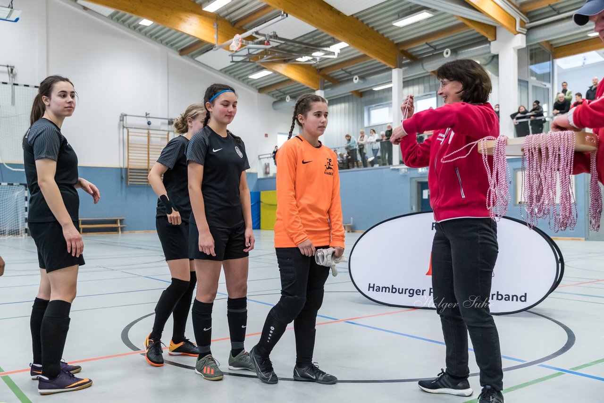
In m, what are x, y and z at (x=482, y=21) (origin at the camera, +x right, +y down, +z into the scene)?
(5.24, -5.23, 14.49)

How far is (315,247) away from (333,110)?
22.7m

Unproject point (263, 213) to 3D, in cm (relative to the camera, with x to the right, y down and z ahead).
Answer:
(-184, 55, 2383)

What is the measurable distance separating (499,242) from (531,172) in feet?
8.83

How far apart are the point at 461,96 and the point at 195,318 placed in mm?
1853

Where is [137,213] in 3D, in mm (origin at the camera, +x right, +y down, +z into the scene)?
(-6843, 499, 20719)

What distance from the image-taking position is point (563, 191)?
6.23 ft

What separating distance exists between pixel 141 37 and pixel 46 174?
20.2m

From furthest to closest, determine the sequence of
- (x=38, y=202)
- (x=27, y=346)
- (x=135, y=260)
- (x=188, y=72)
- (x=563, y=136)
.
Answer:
(x=188, y=72), (x=135, y=260), (x=27, y=346), (x=38, y=202), (x=563, y=136)

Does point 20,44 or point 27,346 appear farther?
point 20,44

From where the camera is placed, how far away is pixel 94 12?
19.6 meters

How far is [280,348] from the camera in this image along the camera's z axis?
339 centimetres

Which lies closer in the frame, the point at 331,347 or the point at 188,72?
the point at 331,347

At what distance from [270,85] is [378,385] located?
22275 mm

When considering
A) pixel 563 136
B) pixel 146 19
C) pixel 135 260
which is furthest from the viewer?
pixel 146 19

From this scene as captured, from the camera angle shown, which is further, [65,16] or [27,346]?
[65,16]

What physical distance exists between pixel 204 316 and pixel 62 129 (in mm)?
18063

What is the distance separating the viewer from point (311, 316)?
2803 mm

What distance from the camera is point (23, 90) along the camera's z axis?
57.6 ft

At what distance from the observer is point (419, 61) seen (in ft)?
60.3

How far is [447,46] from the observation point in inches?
712

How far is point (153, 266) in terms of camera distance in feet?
27.5

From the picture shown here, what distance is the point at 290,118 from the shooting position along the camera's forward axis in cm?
2555
